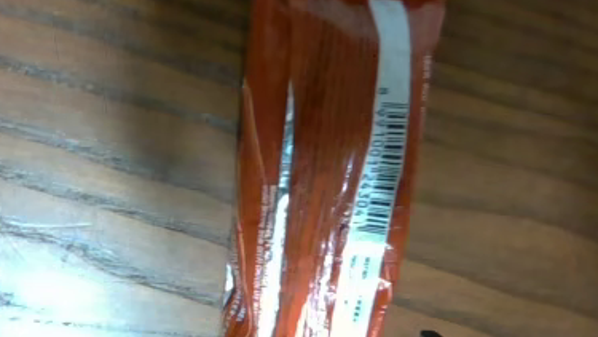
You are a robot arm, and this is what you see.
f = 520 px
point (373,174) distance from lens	11.7 cm
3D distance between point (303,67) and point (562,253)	11.6 cm
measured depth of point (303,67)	11.2 cm
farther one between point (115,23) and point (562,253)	point (562,253)
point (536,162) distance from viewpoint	16.4 cm
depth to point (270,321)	12.4 cm
